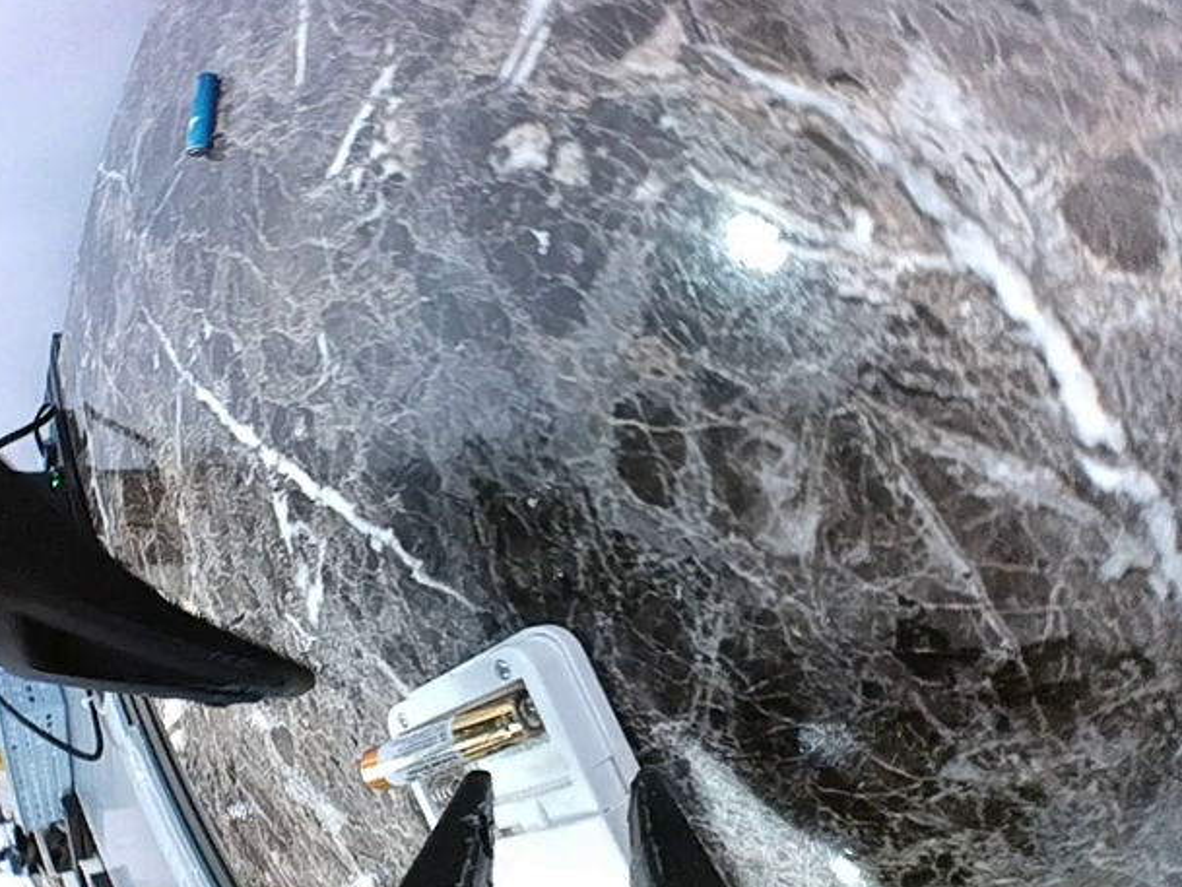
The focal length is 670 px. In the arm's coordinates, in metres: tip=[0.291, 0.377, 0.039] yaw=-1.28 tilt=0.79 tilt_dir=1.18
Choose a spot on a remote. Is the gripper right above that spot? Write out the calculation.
Remote: at (548, 742)
Where the gripper would land: (608, 768)
Gap right in the image ≈ -0.014 m
Gap up in the image ≈ 0.002 m
Image right, in the arm's axes = (cos(yaw), sin(yaw)) = (cos(-1.28), sin(-1.28)) = (0.287, -0.958)
Image up, in the arm's axes = (-sin(yaw), cos(yaw)) = (0.958, 0.287)
Move = gap right · image right + gap up · image up = -0.014 · (0.287, -0.958) + 0.002 · (0.958, 0.287) = (-0.002, 0.014) m
New position = tip + move = (0.291, 0.377) + (-0.002, 0.014) = (0.289, 0.391) m
Distance to move = √((-0.002)² + 0.014²) = 0.014 m
Lined up (within 0.02 m)? 0.014 < 0.02, so yes
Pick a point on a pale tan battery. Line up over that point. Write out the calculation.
Pale tan battery: at (451, 742)
Where the gripper would land: (608, 768)
Gap right in the image ≈ -0.032 m
Gap up in the image ≈ -0.001 m
Image right, in the arm's axes = (cos(yaw), sin(yaw)) = (cos(-1.28), sin(-1.28)) = (0.287, -0.958)
Image up, in the arm's axes = (-sin(yaw), cos(yaw)) = (0.958, 0.287)
Move = gap right · image right + gap up · image up = -0.032 · (0.287, -0.958) + (-0.001) · (0.958, 0.287) = (-0.010, 0.030) m
New position = tip + move = (0.291, 0.377) + (-0.010, 0.030) = (0.281, 0.407) m
Distance to move = √((-0.010)² + 0.030²) = 0.032 m
Already lined up (within 0.02 m)? 0.032 ≥ 0.02, so no
